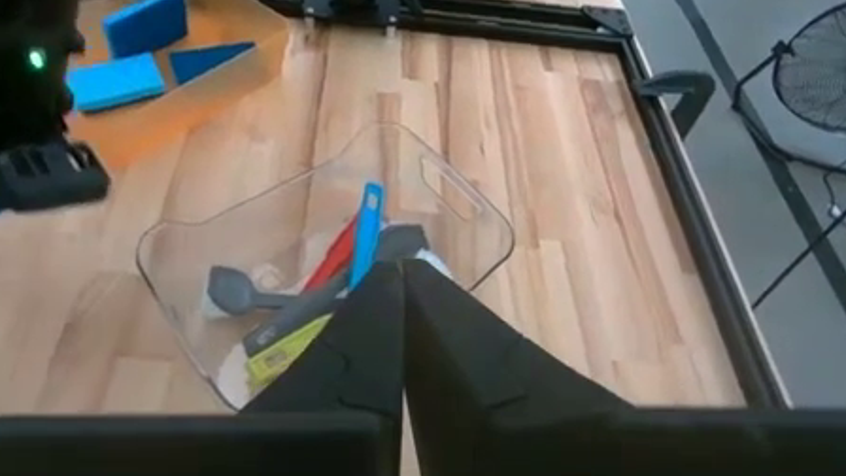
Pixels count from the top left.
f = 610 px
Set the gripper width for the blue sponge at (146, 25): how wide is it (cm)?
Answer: 5.7 cm.
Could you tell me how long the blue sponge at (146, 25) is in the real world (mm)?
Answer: 99 mm.
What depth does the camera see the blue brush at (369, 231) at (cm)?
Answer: 54.2 cm.
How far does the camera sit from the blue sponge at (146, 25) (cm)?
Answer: 70.8 cm.
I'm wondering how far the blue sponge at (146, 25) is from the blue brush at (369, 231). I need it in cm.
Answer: 37.5 cm.
